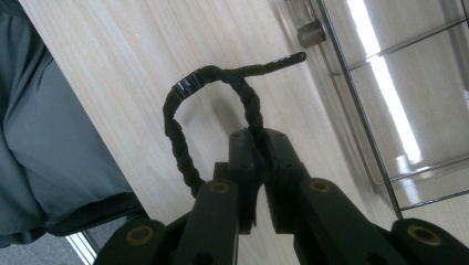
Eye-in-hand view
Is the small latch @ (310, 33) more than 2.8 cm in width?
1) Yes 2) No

2) No

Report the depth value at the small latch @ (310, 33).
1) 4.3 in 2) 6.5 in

1) 4.3 in

